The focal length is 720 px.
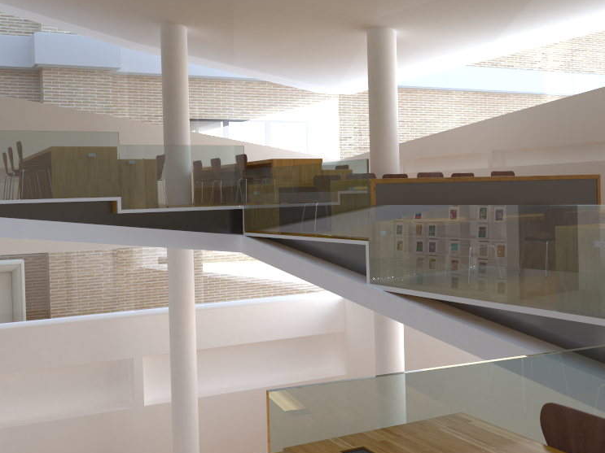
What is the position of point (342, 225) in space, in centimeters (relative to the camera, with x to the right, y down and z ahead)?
(41, -1, 742)

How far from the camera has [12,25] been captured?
12166mm

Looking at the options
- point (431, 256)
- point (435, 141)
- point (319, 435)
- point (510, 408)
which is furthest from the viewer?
point (435, 141)

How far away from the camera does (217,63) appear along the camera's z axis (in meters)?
14.0

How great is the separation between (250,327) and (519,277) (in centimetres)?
920

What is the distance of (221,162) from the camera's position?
904 centimetres

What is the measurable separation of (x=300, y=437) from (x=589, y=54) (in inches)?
338

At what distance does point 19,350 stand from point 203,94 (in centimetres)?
576

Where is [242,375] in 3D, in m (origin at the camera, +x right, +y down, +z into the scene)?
(-1.22, 3.00, 14.61)

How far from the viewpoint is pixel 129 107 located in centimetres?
1318

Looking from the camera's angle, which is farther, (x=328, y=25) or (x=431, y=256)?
(x=328, y=25)

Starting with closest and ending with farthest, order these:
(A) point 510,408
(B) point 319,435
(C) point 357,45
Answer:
1. (B) point 319,435
2. (A) point 510,408
3. (C) point 357,45

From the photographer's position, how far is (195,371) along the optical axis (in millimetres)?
11749

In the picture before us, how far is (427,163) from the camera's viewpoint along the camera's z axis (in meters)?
12.9

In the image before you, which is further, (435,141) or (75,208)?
(435,141)

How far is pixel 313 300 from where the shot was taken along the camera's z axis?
14859 millimetres

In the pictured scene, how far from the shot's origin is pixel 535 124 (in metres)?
10.4

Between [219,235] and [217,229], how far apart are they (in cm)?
27

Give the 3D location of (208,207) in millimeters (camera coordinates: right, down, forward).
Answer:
(-1181, -234, 8975)

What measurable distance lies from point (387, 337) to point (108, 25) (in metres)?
7.05

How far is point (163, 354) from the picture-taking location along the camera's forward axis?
1382 centimetres

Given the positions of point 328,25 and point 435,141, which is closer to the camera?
point 328,25

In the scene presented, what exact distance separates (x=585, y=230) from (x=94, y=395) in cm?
1047
